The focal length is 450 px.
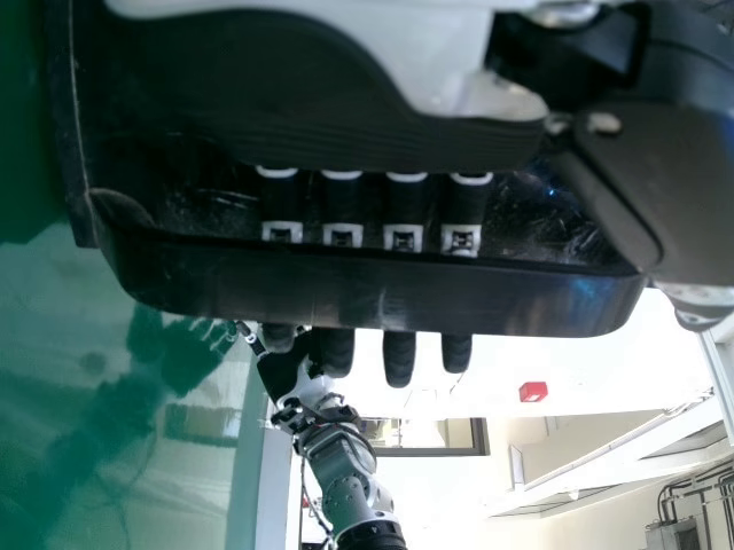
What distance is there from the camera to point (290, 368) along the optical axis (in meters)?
0.46
